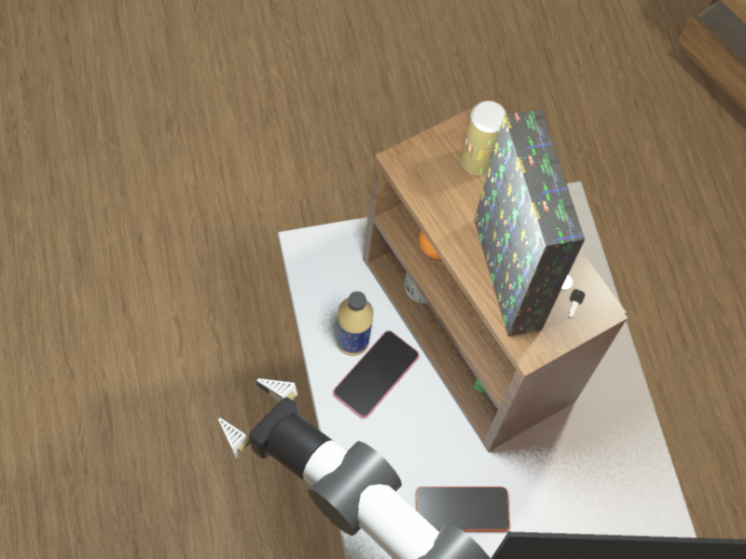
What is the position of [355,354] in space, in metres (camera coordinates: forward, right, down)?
(2.195, -0.030, 0.130)

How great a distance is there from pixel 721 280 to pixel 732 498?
55.1 centimetres

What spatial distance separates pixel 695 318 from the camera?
10.122 ft

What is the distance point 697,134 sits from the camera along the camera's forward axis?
330.6cm

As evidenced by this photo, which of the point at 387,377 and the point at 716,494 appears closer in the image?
the point at 387,377

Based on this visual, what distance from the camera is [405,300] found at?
2.233 m

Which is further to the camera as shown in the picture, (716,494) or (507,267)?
(716,494)

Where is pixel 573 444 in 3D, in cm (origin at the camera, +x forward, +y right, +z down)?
(215.8, 34.0, 28.2)

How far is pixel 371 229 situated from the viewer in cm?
214.3

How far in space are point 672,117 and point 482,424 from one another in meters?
1.482

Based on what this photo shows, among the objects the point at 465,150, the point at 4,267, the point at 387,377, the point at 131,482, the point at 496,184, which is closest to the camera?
the point at 496,184

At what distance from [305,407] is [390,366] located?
77.8 cm

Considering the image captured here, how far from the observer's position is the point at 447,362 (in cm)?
218.9

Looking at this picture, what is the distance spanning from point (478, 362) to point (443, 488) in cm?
24.4

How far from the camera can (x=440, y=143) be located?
196.0cm

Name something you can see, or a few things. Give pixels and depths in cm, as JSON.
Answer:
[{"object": "box", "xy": [527, 223], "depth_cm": 162.2}]

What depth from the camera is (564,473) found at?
84.09 inches

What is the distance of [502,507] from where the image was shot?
209.7 centimetres
